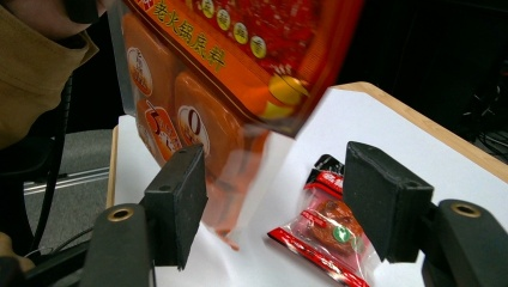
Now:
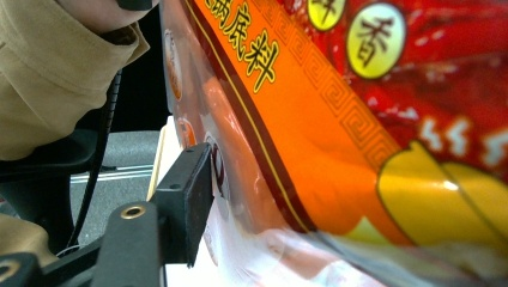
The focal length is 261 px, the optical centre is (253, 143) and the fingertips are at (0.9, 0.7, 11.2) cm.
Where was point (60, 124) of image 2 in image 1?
[17, 127]
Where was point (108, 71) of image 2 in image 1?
[64, 71]
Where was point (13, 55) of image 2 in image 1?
out of view
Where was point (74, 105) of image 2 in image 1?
[32, 106]
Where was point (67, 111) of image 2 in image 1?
[25, 113]
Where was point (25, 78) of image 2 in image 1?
out of view
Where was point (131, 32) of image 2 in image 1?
[81, 38]
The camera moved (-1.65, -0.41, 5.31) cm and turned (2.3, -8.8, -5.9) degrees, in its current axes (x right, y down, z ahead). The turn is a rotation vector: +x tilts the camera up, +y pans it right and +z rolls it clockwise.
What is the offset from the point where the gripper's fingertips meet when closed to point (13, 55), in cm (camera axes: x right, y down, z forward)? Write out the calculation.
Same point in image 1: out of view, so can't triangulate
Depth by eye ≈ 21.1 cm
Right of the camera = (x - centre x) · depth / focal length = (13 - 253) · 21.1 / 261 = -19.4 cm
Down from the camera = (y - centre y) · depth / focal length = (55 - 143) · 21.1 / 261 = -7.1 cm
From the fingertips = (right, down, depth) - fingertips = (-19.4, -7.1, 21.1) - (0.9, 0.7, 11.2) = (-20.3, -7.8, 9.9) cm
Would closing now pinch that exact spot? no
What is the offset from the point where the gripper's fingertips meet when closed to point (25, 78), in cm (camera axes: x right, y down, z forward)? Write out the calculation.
Same point in image 1: out of view, so can't triangulate
Depth by eye ≈ 21.7 cm
Right of the camera ≈ -19.1 cm
Down from the camera ≈ -5.5 cm
From the fingertips = (right, down, depth) - fingertips = (-19.1, -5.5, 21.7) - (0.9, 0.7, 11.2) = (-20.0, -6.2, 10.5) cm
Would closing now pinch that exact spot? no
